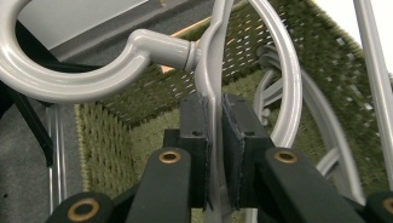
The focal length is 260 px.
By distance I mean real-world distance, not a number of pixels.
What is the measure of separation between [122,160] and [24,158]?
1.143m

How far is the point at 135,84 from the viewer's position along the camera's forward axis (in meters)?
0.315

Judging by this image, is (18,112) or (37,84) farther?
(18,112)

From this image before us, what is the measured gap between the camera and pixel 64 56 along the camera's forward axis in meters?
1.406

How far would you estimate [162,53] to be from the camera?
0.303ft

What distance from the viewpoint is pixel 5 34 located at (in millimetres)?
86

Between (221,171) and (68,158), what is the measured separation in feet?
3.948

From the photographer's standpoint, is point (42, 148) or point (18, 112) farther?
point (18, 112)

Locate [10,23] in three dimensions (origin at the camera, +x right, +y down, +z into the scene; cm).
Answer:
(-6.7, -3.1, 8.9)

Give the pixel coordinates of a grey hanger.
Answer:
[213,69]

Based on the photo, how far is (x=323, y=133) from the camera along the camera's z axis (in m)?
0.290

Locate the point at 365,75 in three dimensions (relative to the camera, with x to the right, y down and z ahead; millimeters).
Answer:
(138, -29, 219)

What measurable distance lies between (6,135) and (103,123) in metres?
1.302

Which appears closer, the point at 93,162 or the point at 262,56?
the point at 93,162

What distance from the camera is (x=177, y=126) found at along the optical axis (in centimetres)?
35.9

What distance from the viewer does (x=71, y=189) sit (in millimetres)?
1064

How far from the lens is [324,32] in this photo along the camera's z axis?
247mm

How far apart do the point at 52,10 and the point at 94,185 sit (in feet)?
3.970
